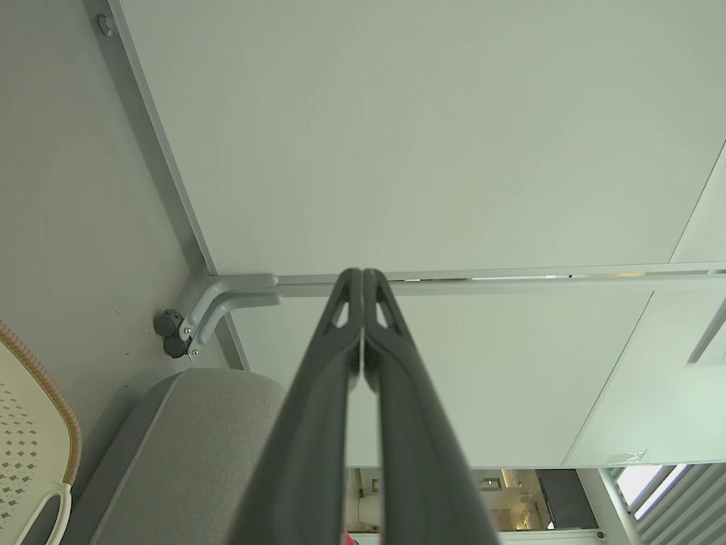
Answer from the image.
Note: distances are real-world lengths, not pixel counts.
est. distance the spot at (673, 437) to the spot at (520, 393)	27.9 inches
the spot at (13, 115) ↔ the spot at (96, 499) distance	22.8 inches
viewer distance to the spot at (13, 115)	19.1 inches
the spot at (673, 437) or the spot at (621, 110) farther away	the spot at (673, 437)
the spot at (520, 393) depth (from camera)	48.3 inches
